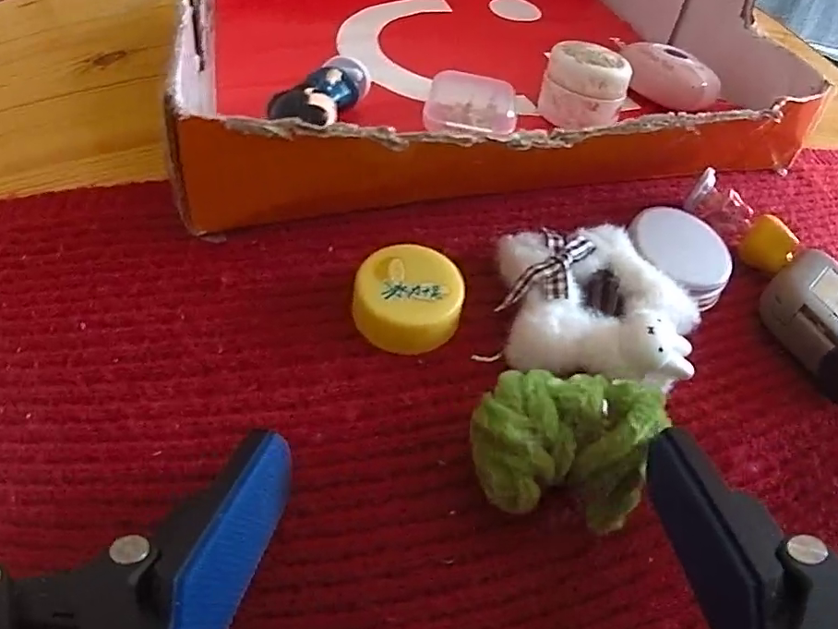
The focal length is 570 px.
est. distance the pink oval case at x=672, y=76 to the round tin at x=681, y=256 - 109 millimeters
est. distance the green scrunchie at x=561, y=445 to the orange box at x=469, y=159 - 86 millimeters
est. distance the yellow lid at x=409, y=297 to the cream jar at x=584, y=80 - 124 millimeters
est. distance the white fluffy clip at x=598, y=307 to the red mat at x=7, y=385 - 168 millimeters
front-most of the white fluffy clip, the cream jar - The white fluffy clip
